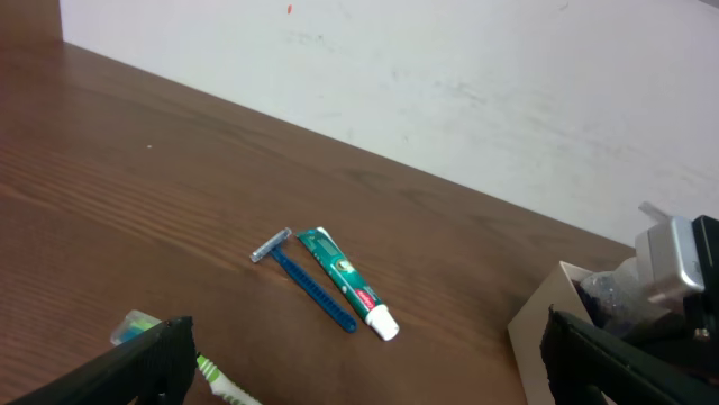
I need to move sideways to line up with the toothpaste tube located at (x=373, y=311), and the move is 0.4 inches right.
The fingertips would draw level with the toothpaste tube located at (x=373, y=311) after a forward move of 6.5 inches.
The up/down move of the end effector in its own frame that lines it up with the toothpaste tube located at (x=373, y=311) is 5.6 inches down.
